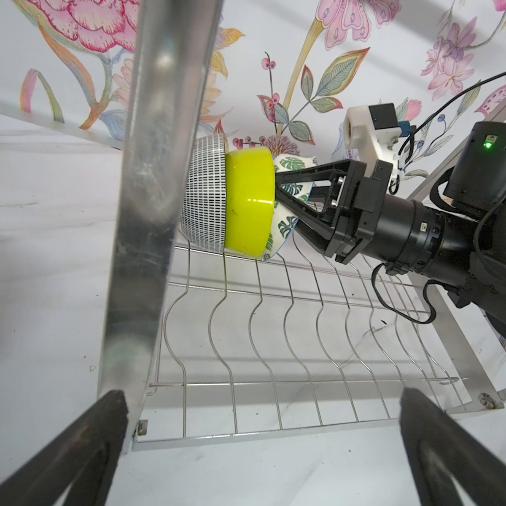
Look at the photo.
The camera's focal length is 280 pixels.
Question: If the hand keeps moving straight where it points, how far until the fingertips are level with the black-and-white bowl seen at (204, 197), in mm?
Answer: 175 millimeters

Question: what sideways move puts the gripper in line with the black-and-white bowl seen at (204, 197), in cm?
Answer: left by 4.8 centimeters

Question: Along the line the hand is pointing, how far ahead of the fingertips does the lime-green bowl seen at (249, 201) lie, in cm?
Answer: 18.9 centimeters

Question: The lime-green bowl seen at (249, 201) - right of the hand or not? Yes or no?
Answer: no

